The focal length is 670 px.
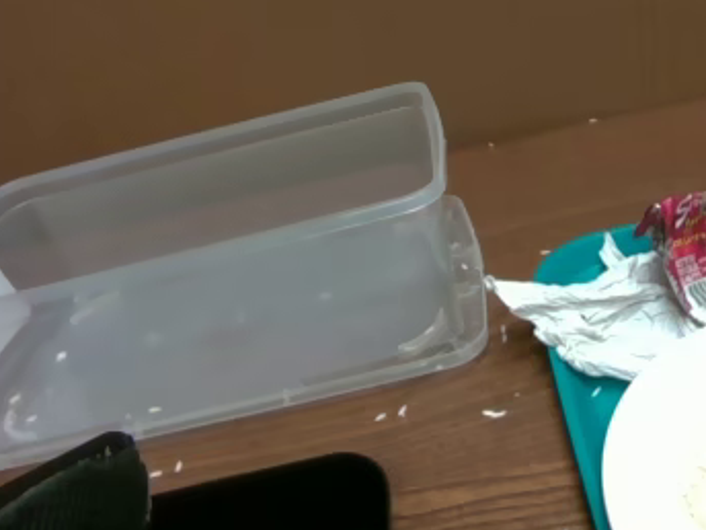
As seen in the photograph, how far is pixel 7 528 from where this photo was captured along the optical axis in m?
0.08

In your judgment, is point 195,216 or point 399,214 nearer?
point 399,214

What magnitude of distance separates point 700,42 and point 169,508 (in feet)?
1.75

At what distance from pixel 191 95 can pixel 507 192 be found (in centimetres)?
29.6

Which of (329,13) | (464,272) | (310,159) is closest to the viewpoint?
(464,272)

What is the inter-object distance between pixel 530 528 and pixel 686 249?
0.508 feet

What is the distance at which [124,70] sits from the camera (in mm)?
608

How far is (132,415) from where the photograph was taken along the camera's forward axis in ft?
1.32

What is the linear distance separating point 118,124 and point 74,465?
597 mm

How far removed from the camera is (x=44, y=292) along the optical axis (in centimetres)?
34.6

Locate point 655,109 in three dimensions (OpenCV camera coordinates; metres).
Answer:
(0.270, -0.139, 0.556)

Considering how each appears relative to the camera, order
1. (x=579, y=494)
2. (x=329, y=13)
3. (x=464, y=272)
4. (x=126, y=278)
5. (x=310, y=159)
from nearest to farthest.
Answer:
(x=579, y=494) → (x=126, y=278) → (x=464, y=272) → (x=310, y=159) → (x=329, y=13)

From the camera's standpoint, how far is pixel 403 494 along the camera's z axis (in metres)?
0.30

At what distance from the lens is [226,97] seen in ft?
2.01

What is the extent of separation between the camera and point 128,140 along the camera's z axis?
0.65 metres

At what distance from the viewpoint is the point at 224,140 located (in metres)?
0.49

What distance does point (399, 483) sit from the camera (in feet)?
1.02

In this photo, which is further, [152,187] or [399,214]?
[152,187]

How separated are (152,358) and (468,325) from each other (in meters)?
0.17

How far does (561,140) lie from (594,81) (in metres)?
0.06

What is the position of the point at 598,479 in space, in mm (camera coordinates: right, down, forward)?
(101, 89, 265)

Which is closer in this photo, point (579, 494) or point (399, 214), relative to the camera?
point (579, 494)

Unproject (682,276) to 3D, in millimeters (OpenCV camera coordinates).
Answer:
(163, 6, 311)
